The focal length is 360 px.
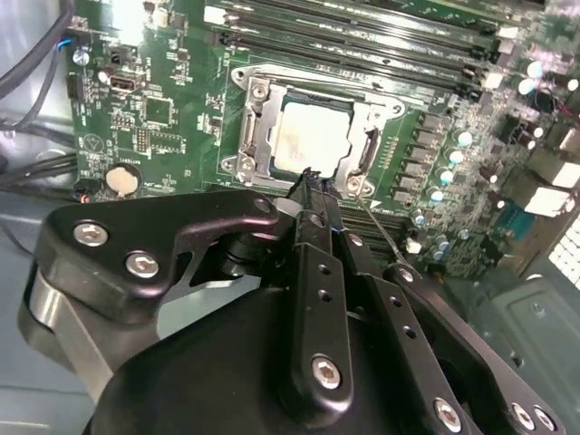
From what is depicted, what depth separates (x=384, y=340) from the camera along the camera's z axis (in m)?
0.081

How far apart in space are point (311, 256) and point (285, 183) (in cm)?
14.7

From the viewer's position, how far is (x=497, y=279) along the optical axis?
0.860ft

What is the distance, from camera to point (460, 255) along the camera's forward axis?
275 mm

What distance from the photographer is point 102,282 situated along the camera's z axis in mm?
64

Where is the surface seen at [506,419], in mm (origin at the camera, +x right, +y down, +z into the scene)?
(46, 43, 75)

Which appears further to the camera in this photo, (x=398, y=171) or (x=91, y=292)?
(x=398, y=171)

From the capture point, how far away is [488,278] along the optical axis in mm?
271

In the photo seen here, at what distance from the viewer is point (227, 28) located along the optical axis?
0.187m

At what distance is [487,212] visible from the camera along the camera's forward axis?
254 millimetres

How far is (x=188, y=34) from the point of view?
0.192 m

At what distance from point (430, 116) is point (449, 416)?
0.600 ft

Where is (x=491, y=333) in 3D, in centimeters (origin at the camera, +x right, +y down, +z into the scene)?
(13.0, 7.5, 22.7)

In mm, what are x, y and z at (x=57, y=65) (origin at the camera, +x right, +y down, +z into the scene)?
(-137, -90, 212)

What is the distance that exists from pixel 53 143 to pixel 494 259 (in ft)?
1.034

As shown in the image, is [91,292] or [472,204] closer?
[91,292]

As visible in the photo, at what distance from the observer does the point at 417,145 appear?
224mm

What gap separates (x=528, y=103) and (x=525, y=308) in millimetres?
123

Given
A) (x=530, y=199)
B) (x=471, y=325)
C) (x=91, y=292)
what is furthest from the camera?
(x=471, y=325)

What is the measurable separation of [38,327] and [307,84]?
174 mm

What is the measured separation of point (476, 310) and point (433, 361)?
0.653ft

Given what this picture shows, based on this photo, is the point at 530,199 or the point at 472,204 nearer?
the point at 530,199

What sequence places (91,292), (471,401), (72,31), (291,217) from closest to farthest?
1. (91,292)
2. (471,401)
3. (291,217)
4. (72,31)
